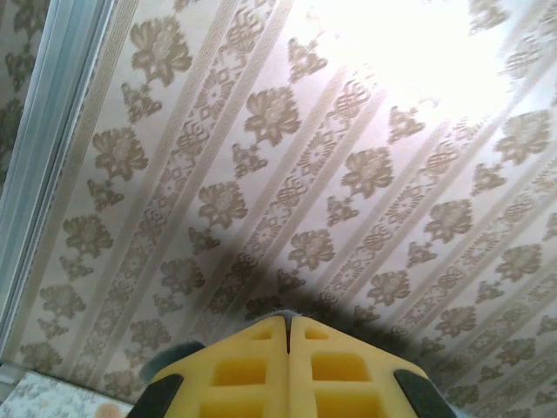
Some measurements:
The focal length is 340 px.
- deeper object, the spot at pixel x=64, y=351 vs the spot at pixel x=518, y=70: The spot at pixel x=64, y=351
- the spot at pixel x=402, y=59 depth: 37.7 cm
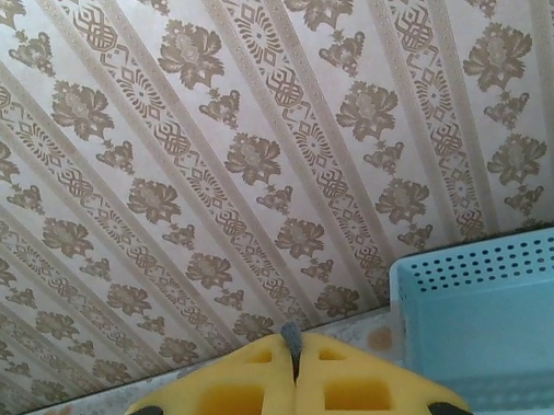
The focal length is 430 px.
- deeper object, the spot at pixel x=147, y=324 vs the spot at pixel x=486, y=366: The spot at pixel x=147, y=324
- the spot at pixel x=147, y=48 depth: 42.4 cm
